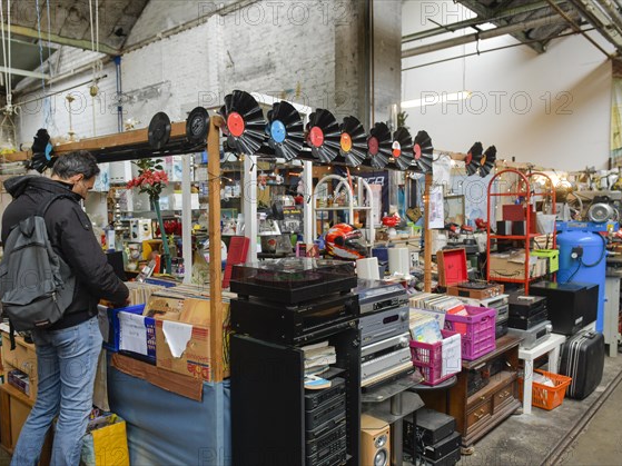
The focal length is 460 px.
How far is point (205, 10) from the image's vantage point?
7.58 meters

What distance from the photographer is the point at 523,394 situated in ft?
11.2

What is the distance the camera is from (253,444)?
1846 mm

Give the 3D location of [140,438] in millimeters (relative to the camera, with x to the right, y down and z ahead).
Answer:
(-844, 1021, 2274)

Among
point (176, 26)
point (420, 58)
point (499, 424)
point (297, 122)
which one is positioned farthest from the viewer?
point (420, 58)

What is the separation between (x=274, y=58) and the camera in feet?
22.9

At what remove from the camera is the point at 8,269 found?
193cm

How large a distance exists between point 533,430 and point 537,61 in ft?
24.9

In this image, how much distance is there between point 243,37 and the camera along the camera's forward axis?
7.32m

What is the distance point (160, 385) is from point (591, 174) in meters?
6.83

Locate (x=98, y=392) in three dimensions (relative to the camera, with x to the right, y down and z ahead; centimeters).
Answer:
(-112, 84, 242)

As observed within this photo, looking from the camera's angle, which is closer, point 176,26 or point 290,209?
point 290,209

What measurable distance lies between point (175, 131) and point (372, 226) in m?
1.94

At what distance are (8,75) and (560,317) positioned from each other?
550 cm

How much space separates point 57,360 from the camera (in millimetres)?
2181

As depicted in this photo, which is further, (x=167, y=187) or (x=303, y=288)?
(x=167, y=187)

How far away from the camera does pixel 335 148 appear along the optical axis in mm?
2466

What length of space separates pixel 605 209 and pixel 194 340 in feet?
16.5

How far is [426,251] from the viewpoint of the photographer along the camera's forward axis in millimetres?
3451

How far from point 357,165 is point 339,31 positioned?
4244 mm

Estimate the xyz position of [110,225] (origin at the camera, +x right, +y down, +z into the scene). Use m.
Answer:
(-2.12, -0.08, 4.86)

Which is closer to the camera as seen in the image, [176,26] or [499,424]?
[499,424]

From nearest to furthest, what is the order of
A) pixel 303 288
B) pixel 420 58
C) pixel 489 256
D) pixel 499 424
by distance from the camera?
pixel 303 288, pixel 499 424, pixel 489 256, pixel 420 58
